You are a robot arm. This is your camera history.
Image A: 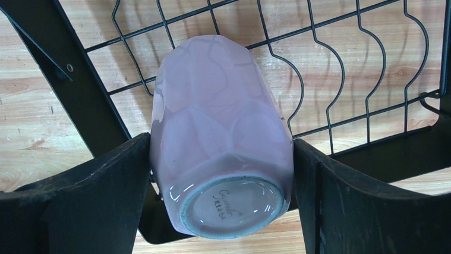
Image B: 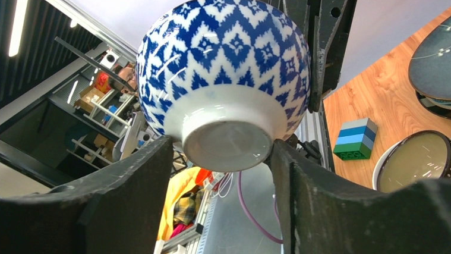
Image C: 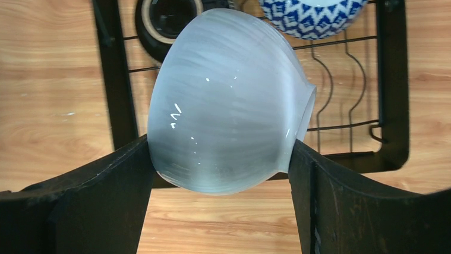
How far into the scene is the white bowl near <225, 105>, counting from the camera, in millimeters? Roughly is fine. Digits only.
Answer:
112
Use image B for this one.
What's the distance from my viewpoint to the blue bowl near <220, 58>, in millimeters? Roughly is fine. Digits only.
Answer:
119
